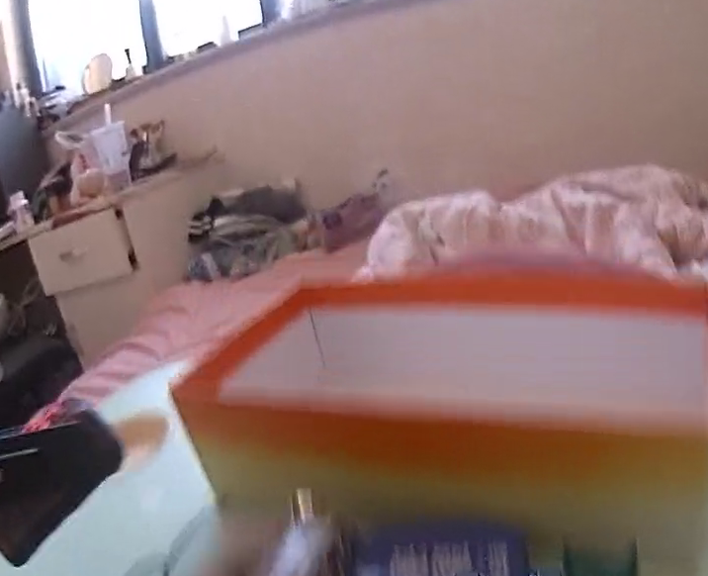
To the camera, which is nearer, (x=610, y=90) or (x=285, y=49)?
(x=610, y=90)

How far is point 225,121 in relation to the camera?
1.640 m

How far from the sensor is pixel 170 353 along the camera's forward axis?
1.124 meters

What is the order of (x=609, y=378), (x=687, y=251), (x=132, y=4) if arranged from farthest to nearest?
(x=132, y=4)
(x=687, y=251)
(x=609, y=378)

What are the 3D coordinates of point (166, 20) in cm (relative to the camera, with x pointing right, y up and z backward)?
(-61.7, 85.0, -172.4)

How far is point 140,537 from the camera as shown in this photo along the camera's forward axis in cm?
28.9

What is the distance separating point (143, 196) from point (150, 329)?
0.352 meters

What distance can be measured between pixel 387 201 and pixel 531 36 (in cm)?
52.3

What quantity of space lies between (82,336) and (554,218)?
1313mm

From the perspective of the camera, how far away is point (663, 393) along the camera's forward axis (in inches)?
10.95

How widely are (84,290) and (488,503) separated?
149.7cm

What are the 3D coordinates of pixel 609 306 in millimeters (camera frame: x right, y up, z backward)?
(126, -6, -286)

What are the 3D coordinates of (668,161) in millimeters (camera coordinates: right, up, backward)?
(664, 307, -1198)

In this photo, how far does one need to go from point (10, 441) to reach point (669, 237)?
69.1 cm

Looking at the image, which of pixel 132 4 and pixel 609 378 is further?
pixel 132 4

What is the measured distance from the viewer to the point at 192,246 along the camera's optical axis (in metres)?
1.568

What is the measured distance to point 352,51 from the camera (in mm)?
1437

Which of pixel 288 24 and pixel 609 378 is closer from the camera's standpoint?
pixel 609 378

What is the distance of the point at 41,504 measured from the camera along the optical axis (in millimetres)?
162

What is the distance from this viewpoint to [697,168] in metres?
1.171

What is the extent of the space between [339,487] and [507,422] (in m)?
0.094

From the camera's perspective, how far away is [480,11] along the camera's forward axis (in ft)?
4.203

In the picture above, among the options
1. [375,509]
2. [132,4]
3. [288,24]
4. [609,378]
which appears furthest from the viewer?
[132,4]
